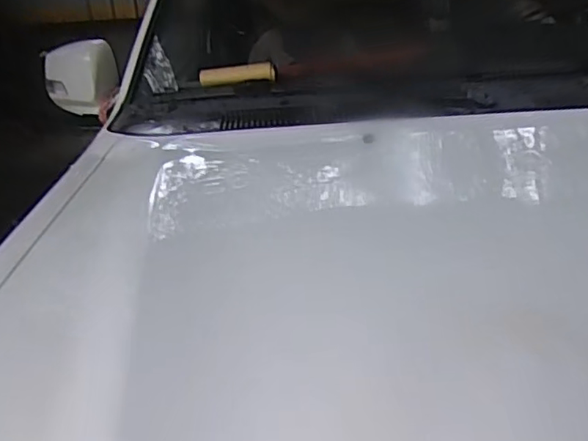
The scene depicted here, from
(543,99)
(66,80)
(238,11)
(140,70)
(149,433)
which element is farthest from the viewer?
(238,11)

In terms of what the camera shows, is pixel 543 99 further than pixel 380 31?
No

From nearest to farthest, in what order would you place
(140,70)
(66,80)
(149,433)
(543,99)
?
(149,433) < (543,99) < (140,70) < (66,80)

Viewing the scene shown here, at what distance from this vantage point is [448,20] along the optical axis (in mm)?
2408

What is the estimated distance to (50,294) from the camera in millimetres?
640

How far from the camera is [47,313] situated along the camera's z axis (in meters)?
0.605

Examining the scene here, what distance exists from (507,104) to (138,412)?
0.833 meters

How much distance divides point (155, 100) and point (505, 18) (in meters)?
1.750

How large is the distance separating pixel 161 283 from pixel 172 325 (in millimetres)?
59

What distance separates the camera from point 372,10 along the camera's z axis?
2374 millimetres

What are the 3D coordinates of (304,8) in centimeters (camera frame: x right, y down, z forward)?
(4.3, -86.7, 236.7)

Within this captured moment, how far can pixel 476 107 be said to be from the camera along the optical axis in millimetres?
1011

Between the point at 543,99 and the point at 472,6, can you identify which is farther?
the point at 472,6

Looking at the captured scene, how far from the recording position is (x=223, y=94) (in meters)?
1.140

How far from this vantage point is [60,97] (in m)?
1.421

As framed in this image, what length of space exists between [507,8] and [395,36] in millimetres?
461

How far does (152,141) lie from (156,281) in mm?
477

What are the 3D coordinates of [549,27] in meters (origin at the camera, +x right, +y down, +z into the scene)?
(1.045, -0.790, 2.371)

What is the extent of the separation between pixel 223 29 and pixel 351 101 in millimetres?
1392

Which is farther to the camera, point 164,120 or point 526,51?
point 526,51

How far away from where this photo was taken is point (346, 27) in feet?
7.842

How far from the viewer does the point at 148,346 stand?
0.514 metres

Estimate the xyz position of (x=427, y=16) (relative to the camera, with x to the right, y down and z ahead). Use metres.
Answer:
(0.547, -0.840, 2.385)
